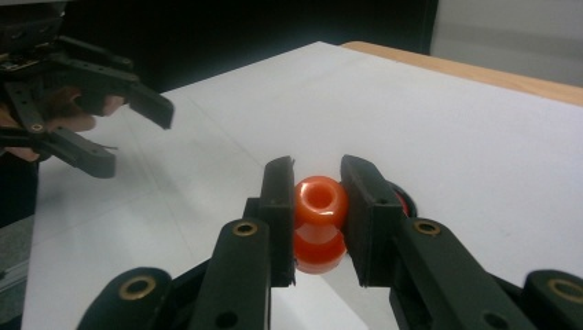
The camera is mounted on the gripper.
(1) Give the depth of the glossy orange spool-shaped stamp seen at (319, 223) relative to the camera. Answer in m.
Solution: That's 0.090m.
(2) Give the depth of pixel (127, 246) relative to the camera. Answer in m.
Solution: That's 0.231m.
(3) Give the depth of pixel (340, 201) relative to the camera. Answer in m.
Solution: That's 0.091m.
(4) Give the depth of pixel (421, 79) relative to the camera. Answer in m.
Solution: That's 0.400m.
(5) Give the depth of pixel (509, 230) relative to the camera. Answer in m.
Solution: That's 0.197m.
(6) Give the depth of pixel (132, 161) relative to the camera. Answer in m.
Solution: That's 0.326m.
